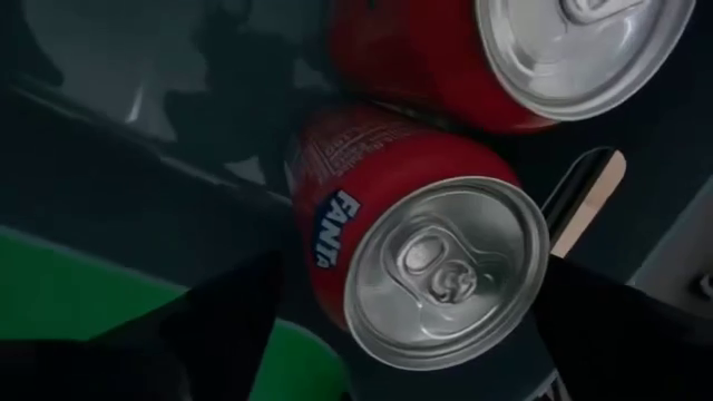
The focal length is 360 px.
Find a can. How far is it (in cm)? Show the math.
Location: (425, 227)
Opposite edges: (371, 354), (447, 133)
Apparent span = sqrt((447 - 371)^2 + (354 - 133)^2) = 234 px
True span ≈ 5.8 cm
Distance from the camera = focal length * true span / apparent span = 360 * 5.8 / 234 = 8.9 cm
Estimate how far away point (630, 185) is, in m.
0.124
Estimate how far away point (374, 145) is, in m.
0.093
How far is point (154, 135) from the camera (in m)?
0.172
